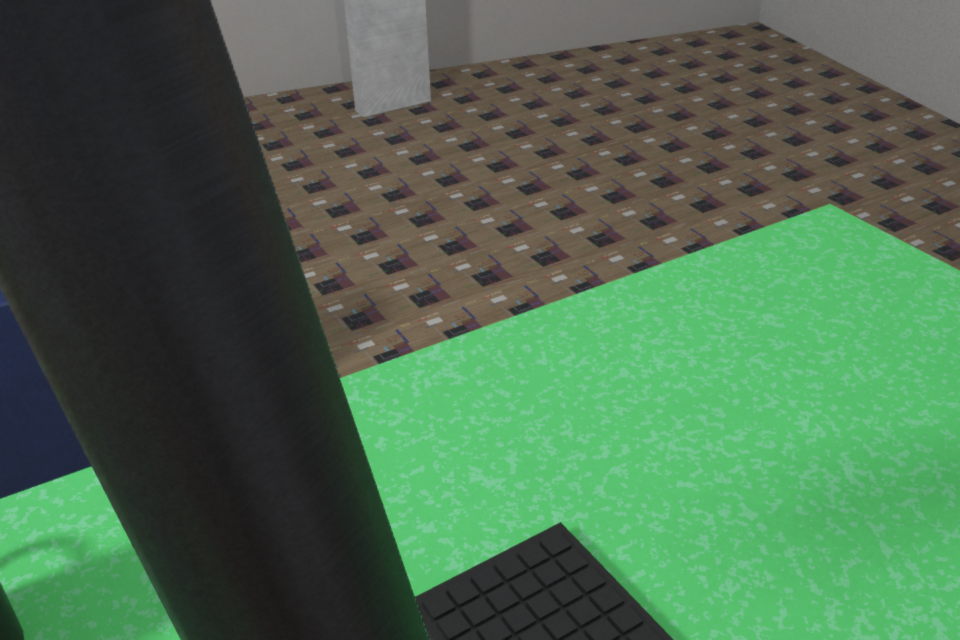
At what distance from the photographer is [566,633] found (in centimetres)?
60.0

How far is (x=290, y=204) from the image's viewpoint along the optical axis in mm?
2698

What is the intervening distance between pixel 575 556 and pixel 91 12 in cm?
55.7

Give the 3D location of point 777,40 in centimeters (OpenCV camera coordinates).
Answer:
(118.0, -110.9, 374.9)

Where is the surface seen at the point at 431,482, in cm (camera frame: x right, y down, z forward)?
(-3.8, 12.7, 73.8)

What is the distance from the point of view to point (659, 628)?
1.985 feet

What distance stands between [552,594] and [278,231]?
0.487 metres

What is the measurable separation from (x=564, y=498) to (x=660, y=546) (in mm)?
82

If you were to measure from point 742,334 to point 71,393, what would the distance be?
2.543ft

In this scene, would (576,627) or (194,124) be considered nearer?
(194,124)

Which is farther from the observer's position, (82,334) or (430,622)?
(430,622)

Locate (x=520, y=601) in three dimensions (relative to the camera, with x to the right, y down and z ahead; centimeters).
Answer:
(2.7, 18.6, 62.5)

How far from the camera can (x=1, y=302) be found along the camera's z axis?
1.494 metres

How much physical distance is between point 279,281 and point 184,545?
60 mm

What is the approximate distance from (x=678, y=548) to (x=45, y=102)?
1.962ft

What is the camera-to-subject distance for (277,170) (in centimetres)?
288.3

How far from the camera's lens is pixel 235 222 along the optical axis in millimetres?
180

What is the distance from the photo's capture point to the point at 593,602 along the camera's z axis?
0.623 metres

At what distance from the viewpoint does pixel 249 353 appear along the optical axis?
0.187 metres

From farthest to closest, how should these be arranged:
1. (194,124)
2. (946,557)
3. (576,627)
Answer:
(946,557), (576,627), (194,124)

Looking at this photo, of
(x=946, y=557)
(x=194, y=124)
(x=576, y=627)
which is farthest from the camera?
(x=946, y=557)

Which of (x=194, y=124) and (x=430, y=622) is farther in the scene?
(x=430, y=622)

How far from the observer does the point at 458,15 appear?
11.463 ft
